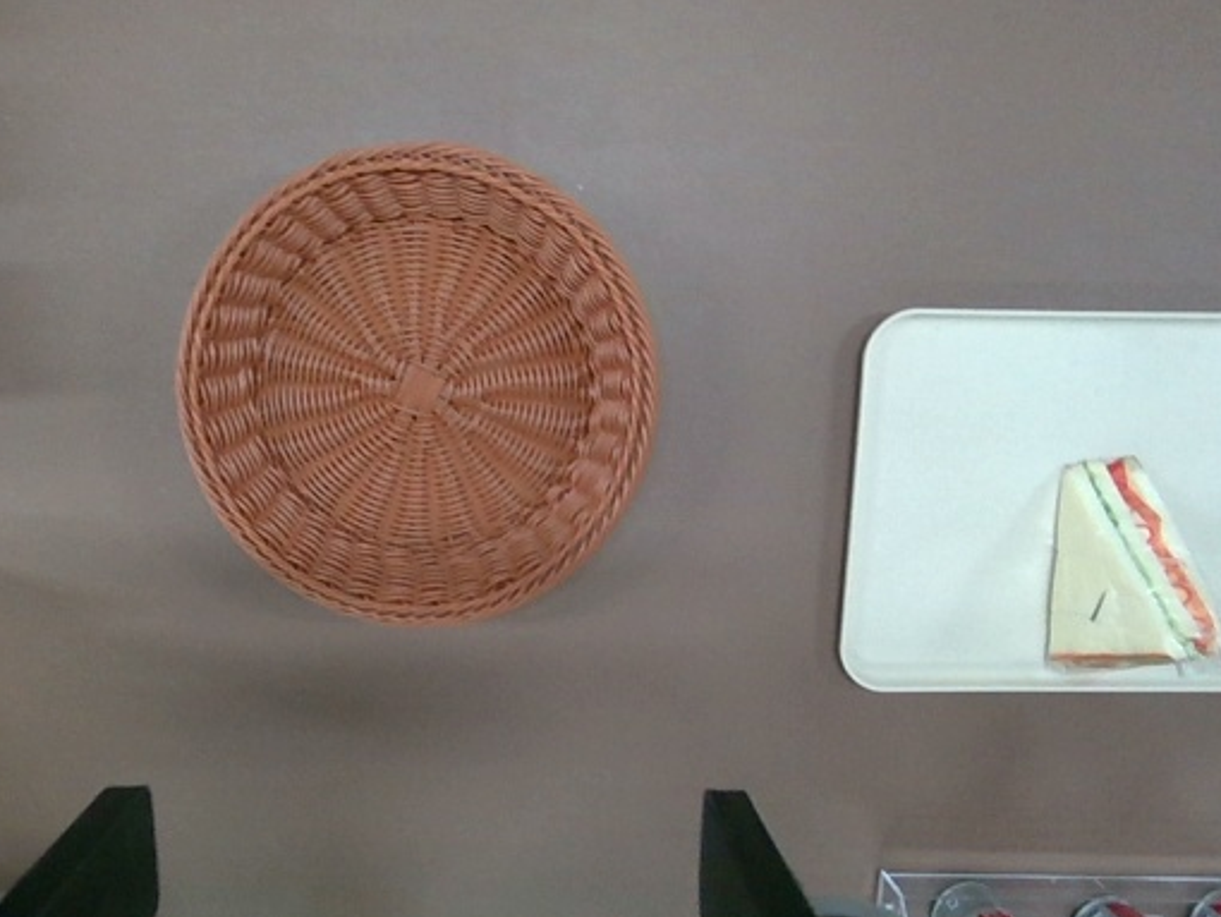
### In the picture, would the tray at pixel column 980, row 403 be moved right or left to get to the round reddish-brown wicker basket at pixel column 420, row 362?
left

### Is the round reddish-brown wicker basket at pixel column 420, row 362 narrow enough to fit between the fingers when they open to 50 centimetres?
yes

